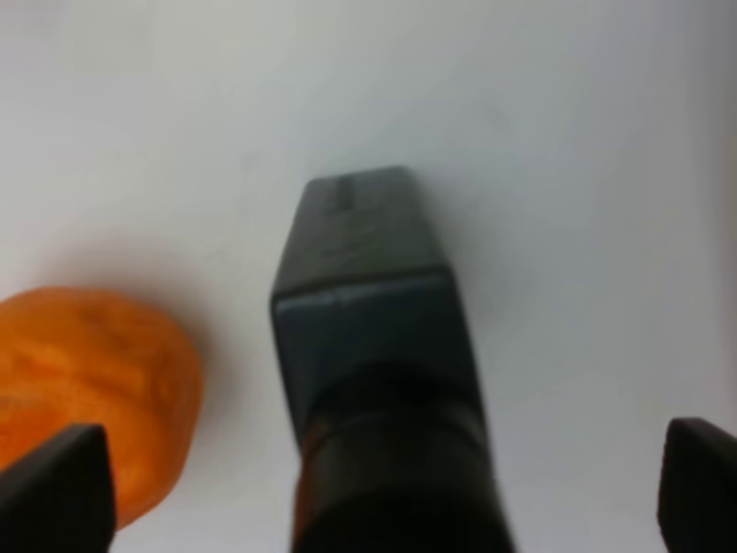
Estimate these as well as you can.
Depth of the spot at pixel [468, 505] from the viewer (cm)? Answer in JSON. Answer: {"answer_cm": 8.8}
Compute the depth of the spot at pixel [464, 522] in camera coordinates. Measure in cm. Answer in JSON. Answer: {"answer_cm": 8.5}
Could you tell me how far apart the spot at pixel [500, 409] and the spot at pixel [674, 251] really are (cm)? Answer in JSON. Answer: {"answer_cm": 7.6}
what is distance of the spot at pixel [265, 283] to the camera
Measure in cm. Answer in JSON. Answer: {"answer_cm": 22.1}
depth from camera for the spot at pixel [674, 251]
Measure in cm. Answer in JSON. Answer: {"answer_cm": 22.1}
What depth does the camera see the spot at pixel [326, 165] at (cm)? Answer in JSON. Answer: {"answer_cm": 20.9}
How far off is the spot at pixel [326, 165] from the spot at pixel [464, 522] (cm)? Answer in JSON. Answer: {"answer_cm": 14.2}
